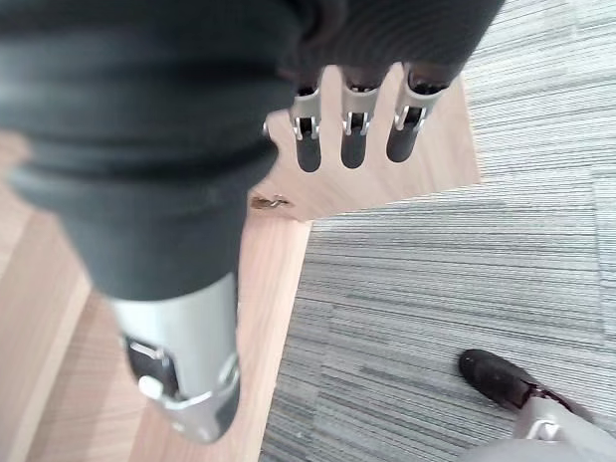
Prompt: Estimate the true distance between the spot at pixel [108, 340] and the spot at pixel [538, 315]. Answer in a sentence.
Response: The straight-line distance between the spot at pixel [108, 340] and the spot at pixel [538, 315] is 77 cm.

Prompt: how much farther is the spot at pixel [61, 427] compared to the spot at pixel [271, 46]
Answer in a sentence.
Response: The camera's distance to the spot at pixel [61, 427] is greater than its distance to the spot at pixel [271, 46] by 46 cm.

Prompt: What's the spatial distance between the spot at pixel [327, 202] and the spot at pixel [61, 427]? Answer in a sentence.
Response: The segment joining the spot at pixel [327, 202] and the spot at pixel [61, 427] has a length of 68 cm.

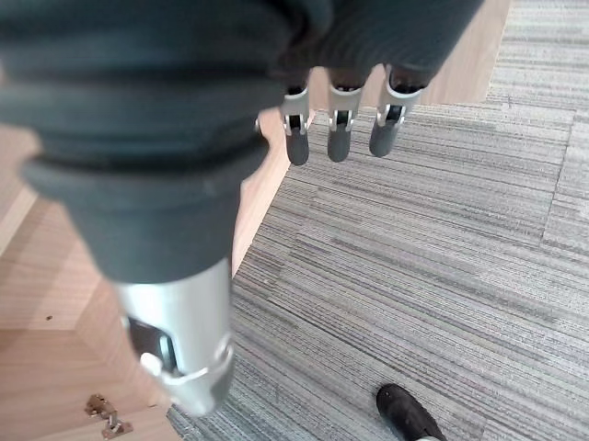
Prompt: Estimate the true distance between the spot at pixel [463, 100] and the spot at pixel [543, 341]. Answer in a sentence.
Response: The straight-line distance between the spot at pixel [463, 100] and the spot at pixel [543, 341] is 49 cm.

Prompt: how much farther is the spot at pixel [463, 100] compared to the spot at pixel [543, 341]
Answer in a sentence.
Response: The camera's distance to the spot at pixel [463, 100] is greater than its distance to the spot at pixel [543, 341] by 15 cm.

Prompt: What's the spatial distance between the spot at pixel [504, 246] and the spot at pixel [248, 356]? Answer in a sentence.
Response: The segment joining the spot at pixel [504, 246] and the spot at pixel [248, 356] has a length of 55 cm.

